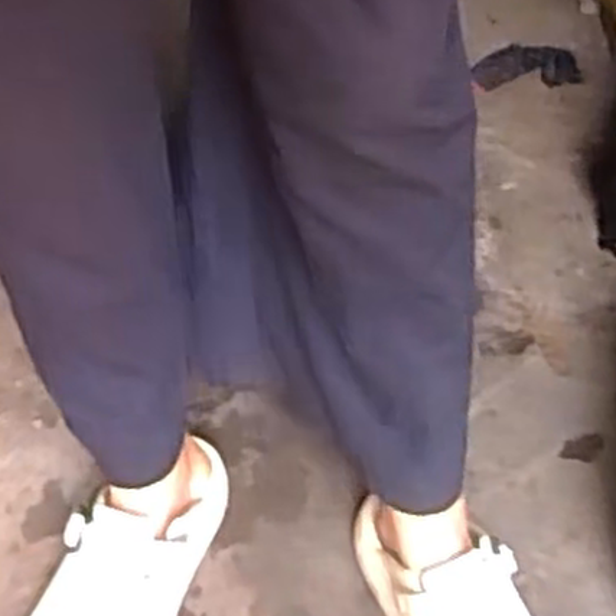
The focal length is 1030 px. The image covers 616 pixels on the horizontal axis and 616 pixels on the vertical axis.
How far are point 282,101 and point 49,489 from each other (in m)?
0.48

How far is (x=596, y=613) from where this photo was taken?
823 millimetres

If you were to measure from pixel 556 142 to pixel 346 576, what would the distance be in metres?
0.67

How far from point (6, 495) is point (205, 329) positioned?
238mm

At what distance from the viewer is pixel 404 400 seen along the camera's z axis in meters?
0.70

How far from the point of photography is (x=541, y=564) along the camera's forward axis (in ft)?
2.82

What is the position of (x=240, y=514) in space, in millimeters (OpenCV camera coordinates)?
(-56, 173, 893)

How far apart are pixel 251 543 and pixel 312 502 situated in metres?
0.06

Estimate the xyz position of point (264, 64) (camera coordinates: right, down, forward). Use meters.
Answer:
(-0.023, -0.133, 0.555)

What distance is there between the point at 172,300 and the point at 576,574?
40.2cm

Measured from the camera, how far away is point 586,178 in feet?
3.98

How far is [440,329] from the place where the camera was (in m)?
0.65

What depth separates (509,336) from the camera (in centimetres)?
105.2

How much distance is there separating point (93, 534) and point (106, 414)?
101 mm

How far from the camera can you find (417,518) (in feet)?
2.50

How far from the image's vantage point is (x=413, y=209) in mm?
586

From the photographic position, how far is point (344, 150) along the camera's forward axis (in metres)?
0.57

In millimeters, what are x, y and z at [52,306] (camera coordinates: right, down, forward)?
(-161, -2, 667)
